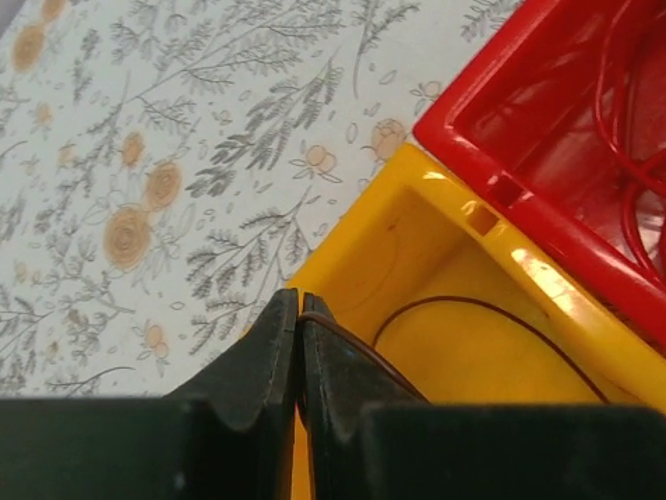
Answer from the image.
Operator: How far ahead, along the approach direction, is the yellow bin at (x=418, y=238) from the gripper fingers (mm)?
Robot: About 44mm.
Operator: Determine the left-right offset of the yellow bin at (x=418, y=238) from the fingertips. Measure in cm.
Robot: 4.1cm right, roughly.
